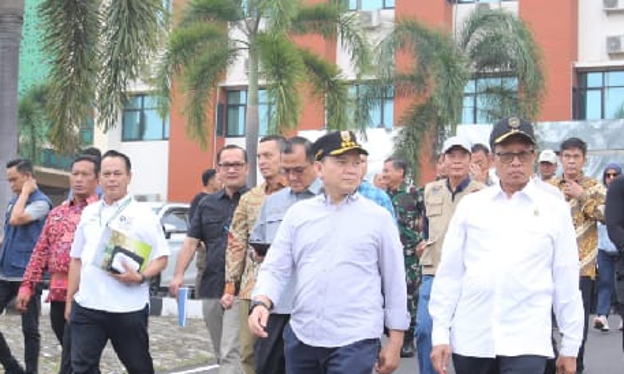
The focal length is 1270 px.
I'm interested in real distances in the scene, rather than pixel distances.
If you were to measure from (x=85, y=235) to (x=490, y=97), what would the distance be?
26.8 metres

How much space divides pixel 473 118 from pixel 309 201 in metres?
34.5

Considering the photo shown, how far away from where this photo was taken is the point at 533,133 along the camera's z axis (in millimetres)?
5737

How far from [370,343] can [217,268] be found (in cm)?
347

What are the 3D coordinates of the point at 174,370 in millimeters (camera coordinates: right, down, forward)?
(-1444, 1923, 13317)

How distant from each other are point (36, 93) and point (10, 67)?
2279 cm

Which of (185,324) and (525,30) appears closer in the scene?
(185,324)

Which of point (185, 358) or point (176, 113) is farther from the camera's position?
point (176, 113)

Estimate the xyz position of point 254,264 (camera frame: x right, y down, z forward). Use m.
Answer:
(-0.38, 0.51, 8.32)

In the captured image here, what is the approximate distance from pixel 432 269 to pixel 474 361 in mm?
4045

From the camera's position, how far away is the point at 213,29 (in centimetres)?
2826

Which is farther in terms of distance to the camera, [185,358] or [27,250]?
[185,358]

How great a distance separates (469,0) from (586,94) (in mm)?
5195

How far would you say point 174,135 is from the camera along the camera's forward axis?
47062 mm

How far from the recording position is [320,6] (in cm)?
2916

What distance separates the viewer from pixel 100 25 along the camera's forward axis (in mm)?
17838

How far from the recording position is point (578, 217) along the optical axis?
34.9 ft

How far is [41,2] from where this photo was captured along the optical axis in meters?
17.9

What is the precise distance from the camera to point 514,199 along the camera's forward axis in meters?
5.66

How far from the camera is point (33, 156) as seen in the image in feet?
139

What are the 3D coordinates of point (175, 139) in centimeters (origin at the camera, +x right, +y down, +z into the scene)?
(-506, -175, 4703)

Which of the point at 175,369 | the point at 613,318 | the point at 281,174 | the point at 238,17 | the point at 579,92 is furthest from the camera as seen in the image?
the point at 579,92

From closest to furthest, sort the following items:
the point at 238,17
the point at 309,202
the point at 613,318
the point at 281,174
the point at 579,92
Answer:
the point at 309,202
the point at 281,174
the point at 613,318
the point at 238,17
the point at 579,92
